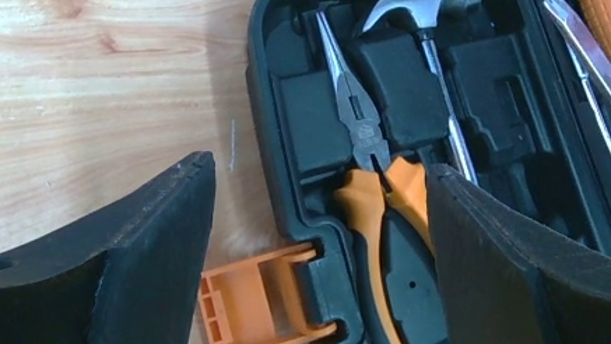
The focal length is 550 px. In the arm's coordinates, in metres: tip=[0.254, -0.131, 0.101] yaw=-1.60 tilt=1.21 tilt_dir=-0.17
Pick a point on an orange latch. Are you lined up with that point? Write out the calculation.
Orange latch: pixel (249, 298)
Spot straight below the gripper: (246, 209)
Error right in the picture ≈ 0.002 m
Error up in the picture ≈ -0.036 m
Picture right, in the arm's axes = (cos(yaw), sin(yaw)) = (cos(-1.60), sin(-1.60)) = (-0.029, -1.000)
Picture up, in the arm's axes = (-sin(yaw), cos(yaw)) = (1.000, -0.029)
Move = error right · picture right + error up · picture up = 0.002 · (-0.029, -1.000) + (-0.036) · (1.000, -0.029) = (-0.036, -0.001) m
New position = tip + move = (0.254, -0.131) + (-0.036, -0.001) = (0.218, -0.132) m
Length of the move = √((-0.036)² + (-0.001)²) = 0.036 m
Lined up (within 0.02 m)? 0.036 ≥ 0.02, so no
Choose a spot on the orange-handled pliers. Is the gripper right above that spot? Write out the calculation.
Orange-handled pliers: pixel (379, 179)
Spot straight below the gripper: (246, 209)
Error right in the picture ≈ 0.052 m
Error up in the picture ≈ 0.013 m
Picture right, in the arm's axes = (cos(yaw), sin(yaw)) = (cos(-1.60), sin(-1.60)) = (-0.029, -1.000)
Picture up, in the arm's axes = (-sin(yaw), cos(yaw)) = (1.000, -0.029)
Move = error right · picture right + error up · picture up = 0.052 · (-0.029, -1.000) + 0.013 · (1.000, -0.029) = (0.011, -0.052) m
New position = tip + move = (0.254, -0.131) + (0.011, -0.052) = (0.265, -0.183) m
Length of the move = √(0.011² + (-0.052)²) = 0.053 m
Lined up (within 0.02 m)? 0.053 ≥ 0.02, so no
